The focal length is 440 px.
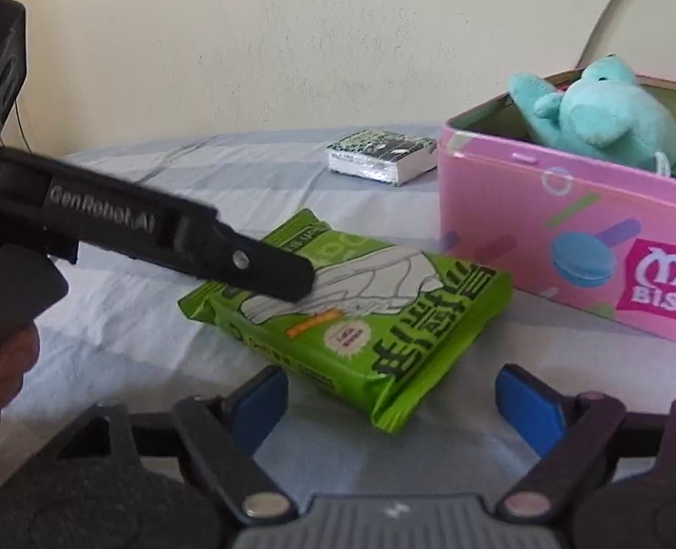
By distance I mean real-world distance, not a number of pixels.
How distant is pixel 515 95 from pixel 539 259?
11.8cm

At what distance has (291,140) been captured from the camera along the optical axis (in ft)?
1.468

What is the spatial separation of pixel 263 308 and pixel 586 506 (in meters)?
0.145

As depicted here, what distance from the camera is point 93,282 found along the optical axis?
27.5cm

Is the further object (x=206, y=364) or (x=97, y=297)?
(x=97, y=297)

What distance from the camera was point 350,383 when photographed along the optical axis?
5.56 inches

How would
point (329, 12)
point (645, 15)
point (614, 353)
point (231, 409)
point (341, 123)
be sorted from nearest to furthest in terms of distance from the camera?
point (231, 409) < point (614, 353) < point (645, 15) < point (329, 12) < point (341, 123)

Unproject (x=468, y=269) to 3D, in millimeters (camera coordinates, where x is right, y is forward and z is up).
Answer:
(52, 173, 2)

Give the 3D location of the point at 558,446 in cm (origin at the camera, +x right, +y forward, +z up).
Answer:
(3.8, 6.8, -3.1)

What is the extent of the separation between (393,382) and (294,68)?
1.403ft

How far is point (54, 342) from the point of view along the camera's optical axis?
228 millimetres

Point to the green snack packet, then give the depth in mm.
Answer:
[350,306], 168 mm

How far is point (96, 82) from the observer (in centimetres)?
55.7

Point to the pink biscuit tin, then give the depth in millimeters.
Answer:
[653,265], 139 millimeters

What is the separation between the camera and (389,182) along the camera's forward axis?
310 millimetres

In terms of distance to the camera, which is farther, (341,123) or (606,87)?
(341,123)

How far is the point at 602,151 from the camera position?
176 millimetres

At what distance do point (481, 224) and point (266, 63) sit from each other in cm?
38.5

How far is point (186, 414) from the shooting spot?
0.286ft
